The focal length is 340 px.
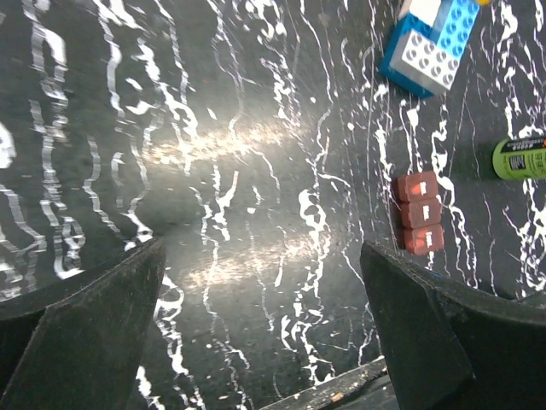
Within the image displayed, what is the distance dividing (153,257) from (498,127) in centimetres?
44.5

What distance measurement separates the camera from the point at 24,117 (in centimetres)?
26.1

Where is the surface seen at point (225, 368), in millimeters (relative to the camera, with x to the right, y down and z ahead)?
(-39, 154, 319)

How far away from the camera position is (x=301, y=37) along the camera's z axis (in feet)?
1.07

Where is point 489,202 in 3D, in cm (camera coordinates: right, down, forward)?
(27.4, -0.7, 40.8)

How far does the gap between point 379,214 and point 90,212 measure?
28.2 cm

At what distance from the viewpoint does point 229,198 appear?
1.025 feet

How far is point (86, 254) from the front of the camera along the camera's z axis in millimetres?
279

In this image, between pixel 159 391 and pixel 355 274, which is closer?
pixel 159 391

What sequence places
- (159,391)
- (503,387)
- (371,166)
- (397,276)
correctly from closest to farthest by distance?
(503,387), (397,276), (159,391), (371,166)

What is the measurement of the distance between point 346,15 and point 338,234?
0.738 feet

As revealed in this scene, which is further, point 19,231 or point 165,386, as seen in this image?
point 165,386

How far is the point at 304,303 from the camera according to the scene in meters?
0.34

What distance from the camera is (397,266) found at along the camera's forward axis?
0.365 feet

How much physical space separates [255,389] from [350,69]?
13.26 inches

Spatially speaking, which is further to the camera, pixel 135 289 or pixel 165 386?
pixel 165 386

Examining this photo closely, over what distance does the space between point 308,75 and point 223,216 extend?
0.533ft

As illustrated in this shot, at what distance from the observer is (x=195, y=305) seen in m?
0.31

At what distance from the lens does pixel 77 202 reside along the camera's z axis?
0.28 meters

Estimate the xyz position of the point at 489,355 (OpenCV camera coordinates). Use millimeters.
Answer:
(46, 30, 68)

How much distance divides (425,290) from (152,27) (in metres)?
0.30

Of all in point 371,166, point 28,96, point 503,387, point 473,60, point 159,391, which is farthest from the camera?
point 473,60

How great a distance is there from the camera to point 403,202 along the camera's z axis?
359 mm
